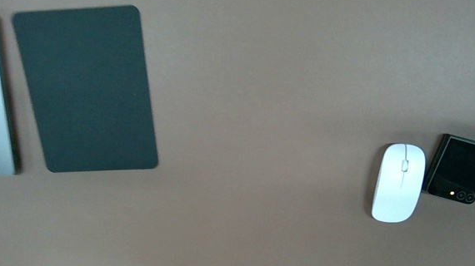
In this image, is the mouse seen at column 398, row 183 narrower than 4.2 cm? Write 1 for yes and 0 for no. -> 0
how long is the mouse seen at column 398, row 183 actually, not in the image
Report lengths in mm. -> 110
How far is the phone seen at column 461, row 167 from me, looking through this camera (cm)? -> 42.7
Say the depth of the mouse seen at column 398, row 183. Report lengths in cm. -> 42.4
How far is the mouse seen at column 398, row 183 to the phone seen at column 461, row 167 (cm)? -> 8.8
